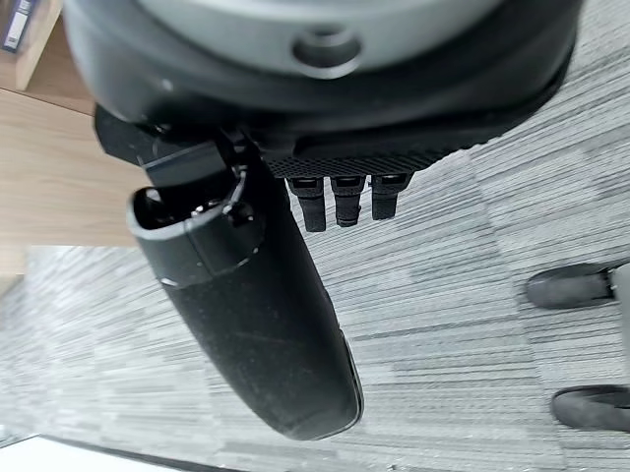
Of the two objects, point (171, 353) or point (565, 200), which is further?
point (171, 353)

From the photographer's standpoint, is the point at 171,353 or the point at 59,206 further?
the point at 171,353

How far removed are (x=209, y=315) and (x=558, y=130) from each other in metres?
0.62

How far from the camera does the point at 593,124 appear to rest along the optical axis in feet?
1.51

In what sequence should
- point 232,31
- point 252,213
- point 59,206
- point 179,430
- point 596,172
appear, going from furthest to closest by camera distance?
point 179,430 → point 59,206 → point 596,172 → point 252,213 → point 232,31

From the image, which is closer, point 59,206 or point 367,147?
point 367,147

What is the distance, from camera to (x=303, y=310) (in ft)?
0.28

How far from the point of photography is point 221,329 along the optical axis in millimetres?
80

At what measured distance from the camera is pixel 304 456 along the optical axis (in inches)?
30.92

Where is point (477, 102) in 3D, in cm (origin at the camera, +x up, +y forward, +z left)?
(2.9, 5.9, -3.2)

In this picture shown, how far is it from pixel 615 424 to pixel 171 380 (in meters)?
1.30

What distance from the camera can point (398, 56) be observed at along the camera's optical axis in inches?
2.03

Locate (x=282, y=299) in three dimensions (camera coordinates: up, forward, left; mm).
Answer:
(-14, 79, 9)

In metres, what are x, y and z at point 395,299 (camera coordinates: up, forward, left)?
(-0.114, 0.644, -0.173)

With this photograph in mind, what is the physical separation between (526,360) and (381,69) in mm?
628

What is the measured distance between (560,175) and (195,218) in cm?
60.4

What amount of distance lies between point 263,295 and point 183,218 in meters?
0.03

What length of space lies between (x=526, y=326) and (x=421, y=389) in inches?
9.19

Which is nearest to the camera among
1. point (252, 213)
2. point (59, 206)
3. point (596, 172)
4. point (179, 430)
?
point (252, 213)

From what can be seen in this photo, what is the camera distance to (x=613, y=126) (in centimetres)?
44.6

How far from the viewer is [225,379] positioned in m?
0.09

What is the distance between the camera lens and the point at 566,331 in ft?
1.59

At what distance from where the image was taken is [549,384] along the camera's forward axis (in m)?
0.50
